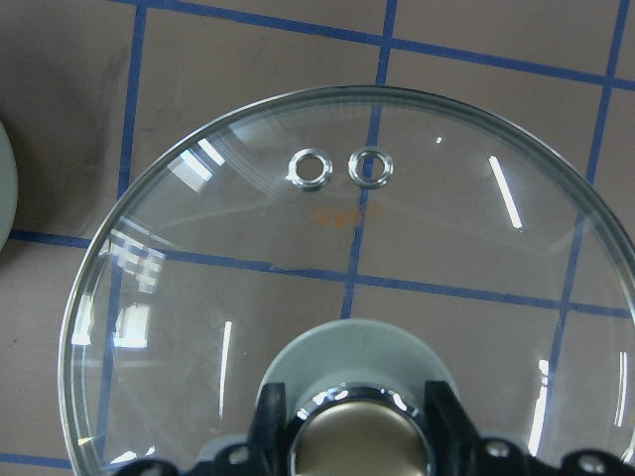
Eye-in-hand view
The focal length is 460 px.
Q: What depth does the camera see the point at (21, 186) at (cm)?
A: 44.4 cm
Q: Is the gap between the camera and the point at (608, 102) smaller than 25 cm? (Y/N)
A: N
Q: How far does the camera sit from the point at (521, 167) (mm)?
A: 211 mm
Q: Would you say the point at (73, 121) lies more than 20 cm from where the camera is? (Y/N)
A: Y
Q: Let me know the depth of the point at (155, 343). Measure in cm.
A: 22.9 cm
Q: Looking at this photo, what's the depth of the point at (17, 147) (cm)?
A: 43.9 cm
